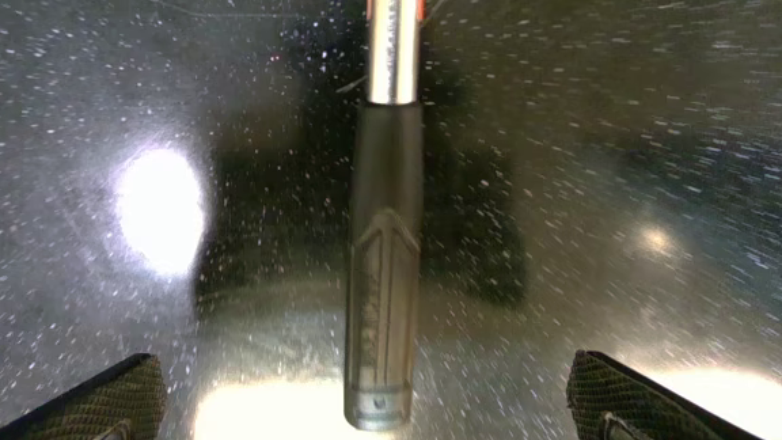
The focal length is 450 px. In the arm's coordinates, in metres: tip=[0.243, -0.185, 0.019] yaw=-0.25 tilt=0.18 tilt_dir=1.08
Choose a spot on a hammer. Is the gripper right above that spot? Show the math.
Hammer: at (383, 273)
Going straight down, the gripper lands at: (367, 343)
Gap right in the picture ≈ 0.003 m
Gap up in the picture ≈ 0.018 m
Picture right, in the arm's axes = (cos(yaw), sin(yaw)) = (cos(-0.25), sin(-0.25)) = (0.969, -0.247)
Picture up, in the arm's axes = (-sin(yaw), cos(yaw)) = (0.247, 0.969)
Move = gap right * picture right + gap up * picture up = 0.003 * (0.969, -0.247) + 0.018 * (0.247, 0.969) = (0.007, 0.017) m
Target = tip + move = (0.243, -0.185) + (0.007, 0.017) = (0.250, -0.168) m
Length of the move = sqrt(0.007^2 + 0.017^2) = 0.018 m
Lined up (within 0.02 m)? 0.018 < 0.02, so yes
